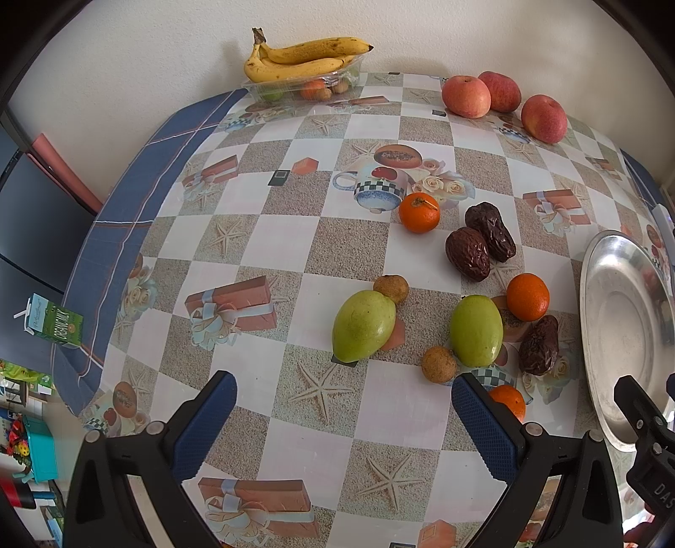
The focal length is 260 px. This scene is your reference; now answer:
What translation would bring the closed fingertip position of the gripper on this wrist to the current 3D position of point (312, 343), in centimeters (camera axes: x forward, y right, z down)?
(6.9, -2.2, 0.2)

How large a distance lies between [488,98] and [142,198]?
1.816 feet

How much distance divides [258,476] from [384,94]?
0.51 m

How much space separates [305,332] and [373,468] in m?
0.12

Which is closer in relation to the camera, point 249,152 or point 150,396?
point 150,396

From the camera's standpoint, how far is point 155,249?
0.868 ft

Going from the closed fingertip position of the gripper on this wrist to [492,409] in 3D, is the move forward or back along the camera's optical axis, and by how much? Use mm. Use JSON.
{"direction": "back", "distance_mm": 53}

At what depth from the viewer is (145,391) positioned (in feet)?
0.66

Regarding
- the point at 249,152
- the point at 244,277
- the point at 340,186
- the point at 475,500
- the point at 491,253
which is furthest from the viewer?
the point at 249,152

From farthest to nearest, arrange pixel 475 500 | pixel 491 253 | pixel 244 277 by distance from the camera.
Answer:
1. pixel 244 277
2. pixel 491 253
3. pixel 475 500

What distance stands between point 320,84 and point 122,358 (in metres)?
0.46

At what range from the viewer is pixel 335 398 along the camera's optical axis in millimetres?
183

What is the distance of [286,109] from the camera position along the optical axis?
1.096 feet

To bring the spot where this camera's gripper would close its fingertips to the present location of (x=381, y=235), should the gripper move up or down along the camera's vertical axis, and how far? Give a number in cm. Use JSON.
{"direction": "up", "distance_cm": 8.9}

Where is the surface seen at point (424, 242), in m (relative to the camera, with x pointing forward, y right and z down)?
(0.217, 0.073, -0.048)

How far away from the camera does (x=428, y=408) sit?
0.17 m

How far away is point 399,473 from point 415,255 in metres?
0.18

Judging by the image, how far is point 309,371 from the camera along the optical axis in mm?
193

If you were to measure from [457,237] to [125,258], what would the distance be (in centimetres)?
40.9

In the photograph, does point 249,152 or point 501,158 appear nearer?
point 501,158

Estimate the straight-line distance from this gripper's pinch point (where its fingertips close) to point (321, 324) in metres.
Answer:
0.08

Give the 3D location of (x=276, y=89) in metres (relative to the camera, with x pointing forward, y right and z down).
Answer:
(0.310, -0.105, -0.336)

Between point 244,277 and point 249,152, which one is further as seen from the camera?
point 249,152

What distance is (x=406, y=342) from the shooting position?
0.624 feet

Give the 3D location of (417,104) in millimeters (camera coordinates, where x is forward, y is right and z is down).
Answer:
(299, 114, -289)

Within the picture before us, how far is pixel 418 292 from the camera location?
0.665ft

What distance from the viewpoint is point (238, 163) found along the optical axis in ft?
0.95
